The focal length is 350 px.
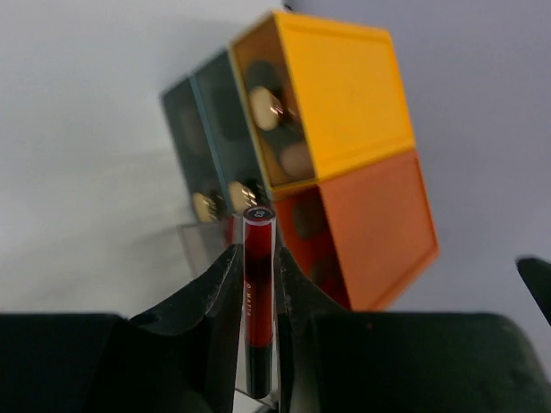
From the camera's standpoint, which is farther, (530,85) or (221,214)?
(530,85)

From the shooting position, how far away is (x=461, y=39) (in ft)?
1.858

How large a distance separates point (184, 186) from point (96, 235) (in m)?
0.136

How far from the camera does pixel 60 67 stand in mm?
399

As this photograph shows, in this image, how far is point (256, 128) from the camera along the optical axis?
0.376 m

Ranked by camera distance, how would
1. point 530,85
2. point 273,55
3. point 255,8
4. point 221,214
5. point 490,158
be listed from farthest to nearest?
point 255,8
point 490,158
point 530,85
point 221,214
point 273,55

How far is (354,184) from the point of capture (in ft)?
1.248

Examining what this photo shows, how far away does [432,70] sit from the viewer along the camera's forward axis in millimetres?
606

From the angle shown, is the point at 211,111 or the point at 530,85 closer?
the point at 211,111

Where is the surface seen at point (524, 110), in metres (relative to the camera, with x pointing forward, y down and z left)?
(0.534, -0.148, -0.381)

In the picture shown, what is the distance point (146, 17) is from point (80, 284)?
367 mm

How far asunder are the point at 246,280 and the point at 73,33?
1.388ft

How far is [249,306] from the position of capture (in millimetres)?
154

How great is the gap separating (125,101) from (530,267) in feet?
1.520

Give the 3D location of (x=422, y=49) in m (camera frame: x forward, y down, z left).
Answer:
(0.608, -0.273, -0.256)

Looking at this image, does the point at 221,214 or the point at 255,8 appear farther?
the point at 255,8

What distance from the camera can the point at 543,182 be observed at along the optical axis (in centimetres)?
54.1

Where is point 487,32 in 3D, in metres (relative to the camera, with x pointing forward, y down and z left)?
(0.541, -0.269, -0.327)

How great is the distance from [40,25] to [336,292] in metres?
0.452

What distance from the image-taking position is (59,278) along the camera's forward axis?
1.225 ft

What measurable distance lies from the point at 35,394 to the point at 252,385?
0.166 m

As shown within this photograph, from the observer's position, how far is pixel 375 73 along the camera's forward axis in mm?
438

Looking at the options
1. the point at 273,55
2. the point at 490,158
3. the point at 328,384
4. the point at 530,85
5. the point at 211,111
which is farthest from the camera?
the point at 490,158
